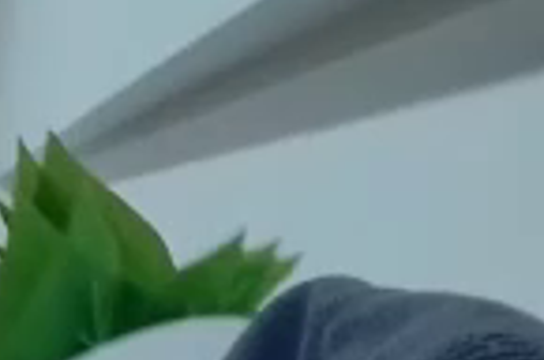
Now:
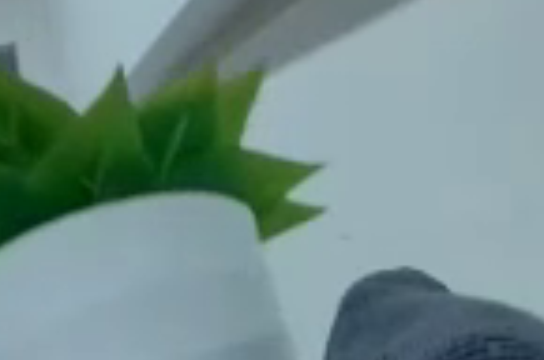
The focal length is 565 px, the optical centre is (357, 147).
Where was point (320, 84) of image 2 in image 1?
[281, 175]
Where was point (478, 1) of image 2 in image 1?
[453, 126]
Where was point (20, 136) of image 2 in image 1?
moved
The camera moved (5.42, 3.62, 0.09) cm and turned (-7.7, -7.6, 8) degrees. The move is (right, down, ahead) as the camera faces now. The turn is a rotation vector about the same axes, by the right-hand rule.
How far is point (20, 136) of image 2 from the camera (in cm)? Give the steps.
Same point in image 1: it moved, so can't triangulate
Estimated depth ≈ 16.8 cm
